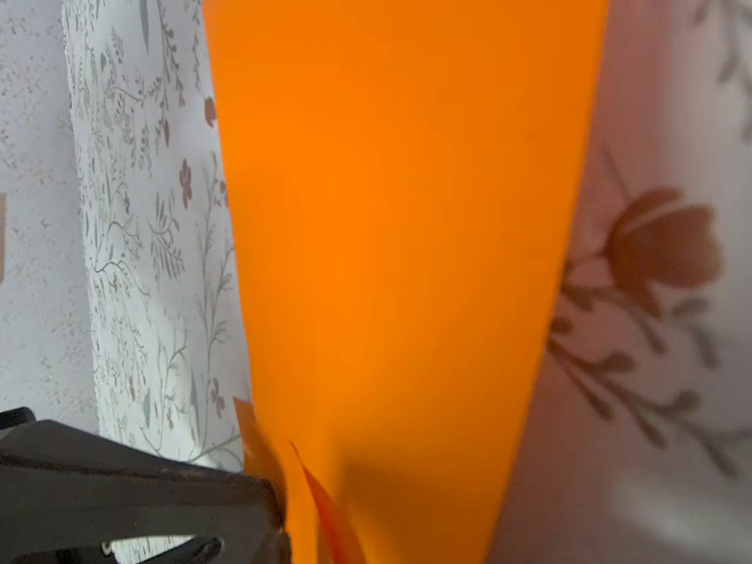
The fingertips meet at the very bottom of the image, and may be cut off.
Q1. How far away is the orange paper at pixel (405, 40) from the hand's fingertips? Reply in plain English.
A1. Estimated at 3.4 inches.

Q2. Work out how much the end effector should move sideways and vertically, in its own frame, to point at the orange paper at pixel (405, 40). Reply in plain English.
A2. The gripper should go 0.5 inches right and 3.3 inches up.

